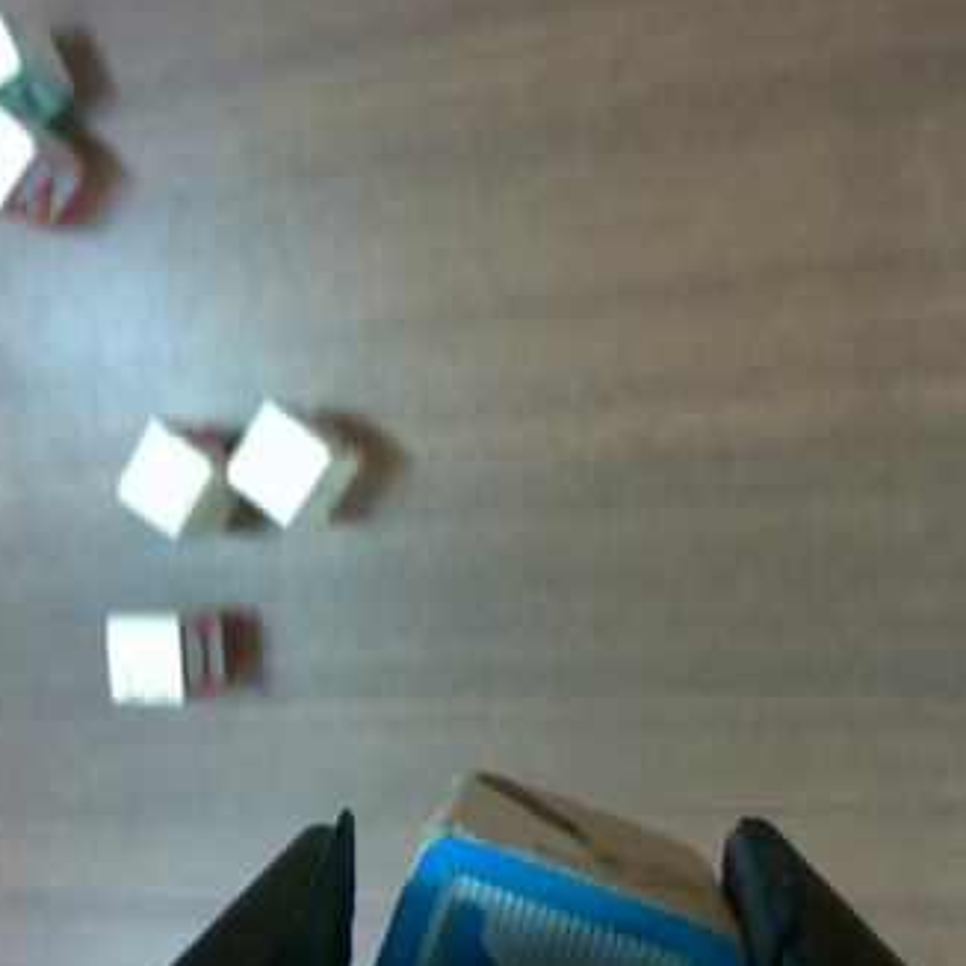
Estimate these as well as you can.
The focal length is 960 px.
Question: Can the hand, opened 9.6 centimetres, get around the cube seen at (293, 465)?
Answer: Yes.

